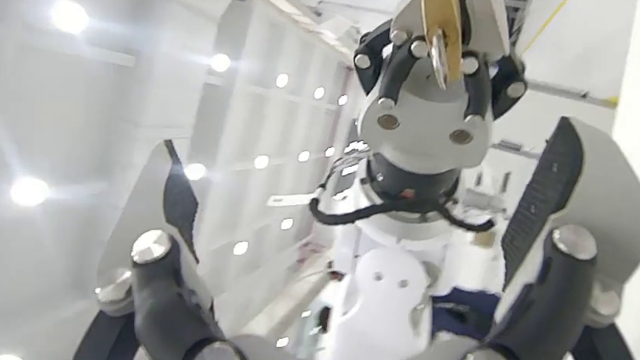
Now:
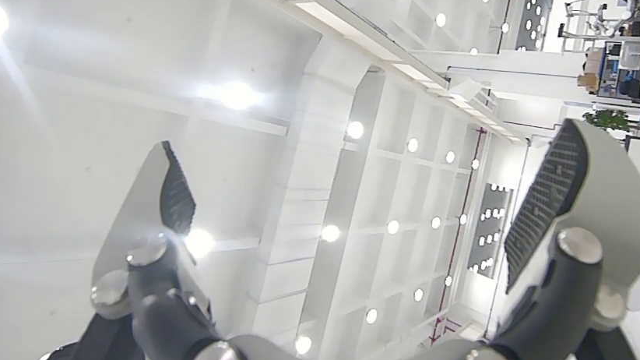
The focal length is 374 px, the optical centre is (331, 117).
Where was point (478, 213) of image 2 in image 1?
[343, 146]
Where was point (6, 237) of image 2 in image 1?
out of view
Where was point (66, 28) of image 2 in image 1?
out of view
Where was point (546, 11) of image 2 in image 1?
out of view
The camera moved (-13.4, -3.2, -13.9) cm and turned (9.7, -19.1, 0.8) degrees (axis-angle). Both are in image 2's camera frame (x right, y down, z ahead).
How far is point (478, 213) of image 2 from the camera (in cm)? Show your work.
Same point in image 1: (343, 146)
Lens distortion: small
Without the rotation = (343, 146) rotated by (-9.7, 19.1, -0.8) degrees = (478, 215)
Shift in y = 215 - 213 = 2 px, too small to triangulate
Depth ≈ 883.0 cm
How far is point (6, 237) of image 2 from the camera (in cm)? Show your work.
Same point in image 1: out of view, so can't triangulate
Depth ≈ 379.7 cm
